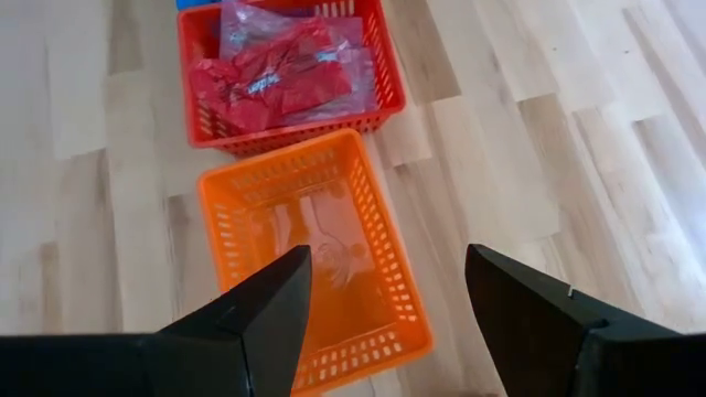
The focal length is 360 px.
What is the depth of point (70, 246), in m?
0.280
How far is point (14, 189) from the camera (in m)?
0.291
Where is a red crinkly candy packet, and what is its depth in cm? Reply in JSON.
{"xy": [285, 76], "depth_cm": 26.4}
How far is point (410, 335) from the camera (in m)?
0.229
